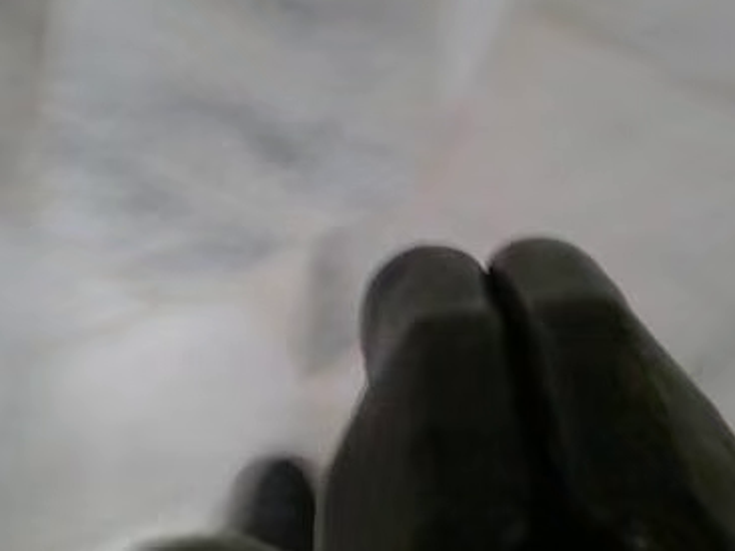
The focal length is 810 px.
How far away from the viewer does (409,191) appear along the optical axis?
665 mm

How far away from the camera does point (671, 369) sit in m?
0.085

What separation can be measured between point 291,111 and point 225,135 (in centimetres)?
5.7

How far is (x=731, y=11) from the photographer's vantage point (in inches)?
32.70

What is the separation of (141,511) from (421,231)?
12.52 inches

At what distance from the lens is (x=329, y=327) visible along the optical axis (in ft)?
2.153

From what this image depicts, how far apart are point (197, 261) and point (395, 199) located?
168 mm

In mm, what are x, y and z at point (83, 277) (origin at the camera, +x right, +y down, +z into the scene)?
(-227, 3, 664)

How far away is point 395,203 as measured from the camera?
0.664 m

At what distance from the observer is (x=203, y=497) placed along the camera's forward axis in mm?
647

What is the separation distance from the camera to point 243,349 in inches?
25.83

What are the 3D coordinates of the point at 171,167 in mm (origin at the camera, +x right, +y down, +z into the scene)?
(-158, -86, 670)

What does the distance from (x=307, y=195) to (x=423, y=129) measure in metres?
0.110

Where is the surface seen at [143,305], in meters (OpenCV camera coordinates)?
(-0.179, 0.025, 0.661)

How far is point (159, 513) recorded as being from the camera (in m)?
0.647

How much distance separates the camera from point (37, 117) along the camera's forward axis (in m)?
0.680
